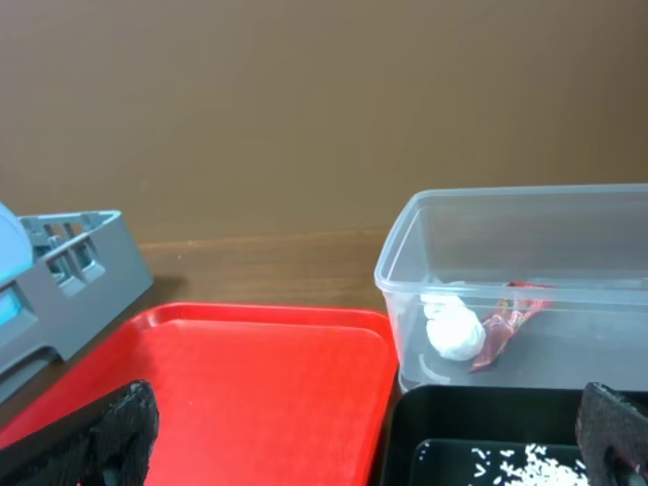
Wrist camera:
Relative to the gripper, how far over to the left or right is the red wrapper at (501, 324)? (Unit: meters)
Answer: Right by 0.086 m
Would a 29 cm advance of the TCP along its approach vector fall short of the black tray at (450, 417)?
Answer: No
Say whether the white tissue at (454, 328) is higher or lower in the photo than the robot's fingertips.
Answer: Higher
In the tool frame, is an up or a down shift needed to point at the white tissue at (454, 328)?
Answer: Down
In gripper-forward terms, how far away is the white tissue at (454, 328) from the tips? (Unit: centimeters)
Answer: Around 17.6 cm
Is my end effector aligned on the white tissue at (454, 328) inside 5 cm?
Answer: No
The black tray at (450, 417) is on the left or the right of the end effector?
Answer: Right
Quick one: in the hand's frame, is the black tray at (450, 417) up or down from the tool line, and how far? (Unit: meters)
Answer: Down by 0.160 m
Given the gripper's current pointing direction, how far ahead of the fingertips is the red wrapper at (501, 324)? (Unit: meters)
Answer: Around 0.165 m
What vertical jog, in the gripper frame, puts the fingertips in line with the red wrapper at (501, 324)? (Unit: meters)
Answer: Down by 0.096 m
